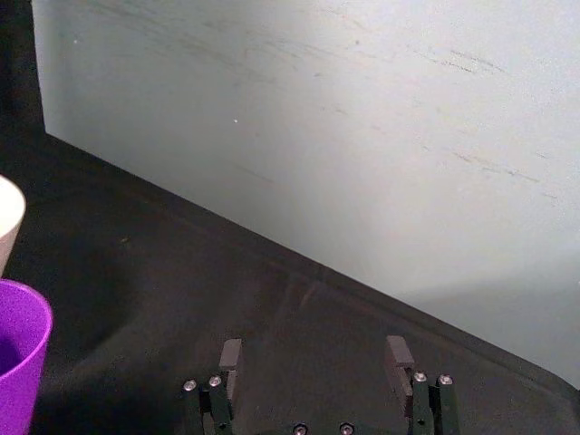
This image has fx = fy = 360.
Operator: Depth-wise, how much farther is the spot at pixel [189, 55] than the spot at pixel [18, 296]?
Robot: approx. 21.4 in
Operator: What's the depth to the spot at pixel [224, 205]?
Robot: approx. 32.1 in
Operator: Tell me how far into the scene the spot at pixel [97, 182] sits, measured from the camera.
Robot: approx. 17.1 in
Operator: Distance of the spot at pixel [509, 287] relative to the spot at pixel [188, 67]?
Robot: approx. 30.3 in
Operator: whats closer to the camera the spot at pixel [188, 67] or the spot at pixel [80, 93]
Robot: the spot at pixel [188, 67]
Operator: How much distance separates the camera from the spot at pixel [509, 287]?
Robot: approx. 26.9 in
Operator: The spot at pixel [97, 182] to the spot at pixel [18, 296], how far?
Robot: approx. 11.7 in
